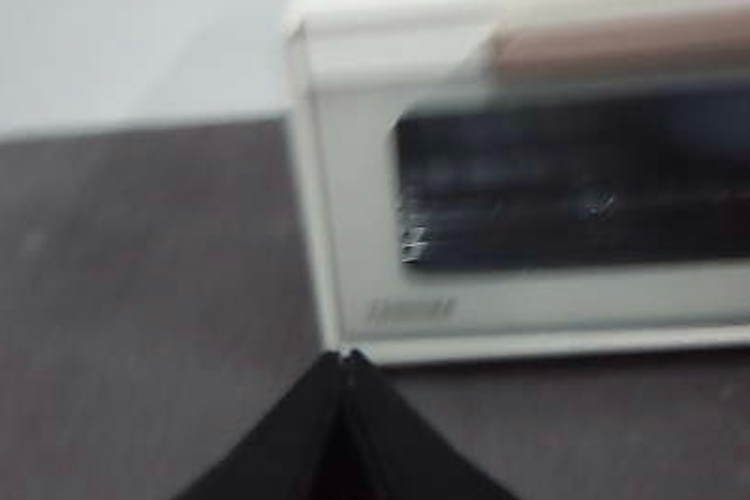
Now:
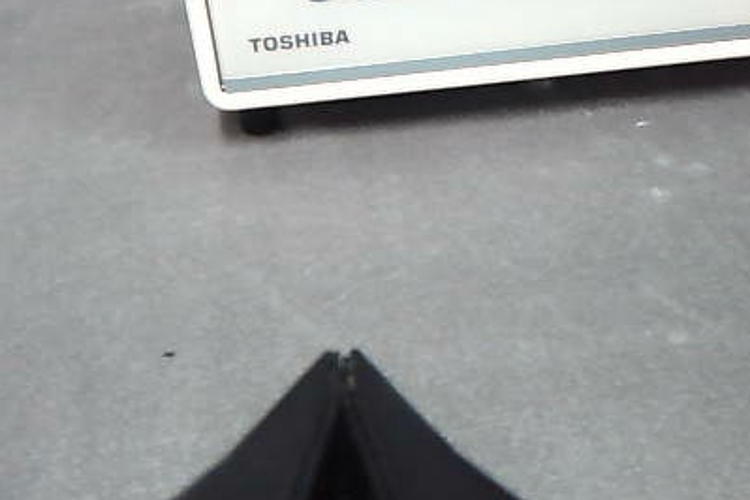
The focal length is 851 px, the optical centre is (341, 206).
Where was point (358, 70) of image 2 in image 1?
[464, 333]
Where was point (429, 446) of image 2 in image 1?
on the gripper
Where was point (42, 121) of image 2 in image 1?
[177, 348]
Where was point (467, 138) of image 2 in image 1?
[560, 395]
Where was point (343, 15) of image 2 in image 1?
[451, 288]
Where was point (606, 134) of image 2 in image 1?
[691, 402]
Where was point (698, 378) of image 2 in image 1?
out of view
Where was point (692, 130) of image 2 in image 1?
out of view
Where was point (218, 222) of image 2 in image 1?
hidden
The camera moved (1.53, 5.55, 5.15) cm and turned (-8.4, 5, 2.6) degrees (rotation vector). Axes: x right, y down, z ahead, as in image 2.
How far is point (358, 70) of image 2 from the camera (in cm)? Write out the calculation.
In image 1: (464, 333)
Lens distortion: small
Without the rotation = (464, 333) rotated by (8.4, -5, -2.6) degrees = (391, 203)
Parallax in y = 203 - 70 = 133 px
Pixels from centre = 203 - 206 = -3 px
Depth = (focal length * move down - pixels from centre * move ahead) / parallax = (851 * 5.55 - (-3) * 5.15) / 133 = (4723.05 - (-15.45)) / 133 = 4738.5 / 133 = 35.6 cm
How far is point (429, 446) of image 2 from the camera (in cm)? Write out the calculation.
In image 1: it moves with the camera, so can't triangulate
Depth: about 9.8 cm
